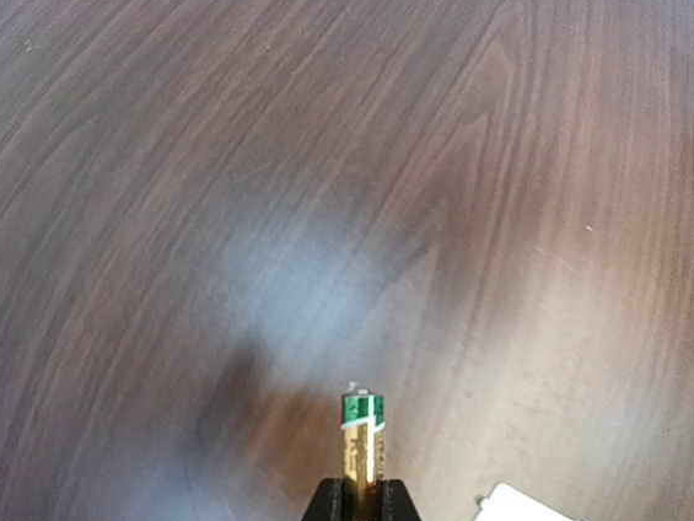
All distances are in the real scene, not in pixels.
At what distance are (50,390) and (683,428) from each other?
1.106 ft

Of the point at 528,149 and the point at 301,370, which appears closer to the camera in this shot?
the point at 301,370

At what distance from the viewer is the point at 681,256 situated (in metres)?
0.201

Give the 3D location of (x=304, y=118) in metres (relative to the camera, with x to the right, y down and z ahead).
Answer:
(-0.021, -0.069, 0.193)

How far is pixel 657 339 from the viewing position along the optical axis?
0.607ft

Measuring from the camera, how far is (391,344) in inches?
6.69

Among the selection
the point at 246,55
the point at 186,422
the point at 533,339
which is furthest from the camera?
the point at 246,55

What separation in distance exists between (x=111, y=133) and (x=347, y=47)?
13.3cm

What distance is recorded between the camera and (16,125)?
17.8 cm

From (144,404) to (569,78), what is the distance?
299mm

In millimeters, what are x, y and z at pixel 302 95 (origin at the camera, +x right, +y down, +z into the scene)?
(-22, -83, 196)

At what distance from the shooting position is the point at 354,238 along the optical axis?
0.180 m

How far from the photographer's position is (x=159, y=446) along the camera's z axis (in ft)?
0.488

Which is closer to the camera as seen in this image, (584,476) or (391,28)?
(584,476)

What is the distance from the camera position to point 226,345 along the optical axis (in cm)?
16.3

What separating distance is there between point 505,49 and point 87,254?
10.15 inches

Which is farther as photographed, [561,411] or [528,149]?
[528,149]

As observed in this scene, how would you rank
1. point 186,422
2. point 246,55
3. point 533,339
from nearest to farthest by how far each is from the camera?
point 186,422 < point 533,339 < point 246,55

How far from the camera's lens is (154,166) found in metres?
0.179

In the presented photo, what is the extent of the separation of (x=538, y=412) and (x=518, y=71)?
0.192m

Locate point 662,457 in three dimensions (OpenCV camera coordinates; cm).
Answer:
(17.9, 10.9, 16.8)

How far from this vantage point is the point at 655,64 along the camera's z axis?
24.7cm

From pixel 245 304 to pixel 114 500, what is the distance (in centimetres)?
10.8
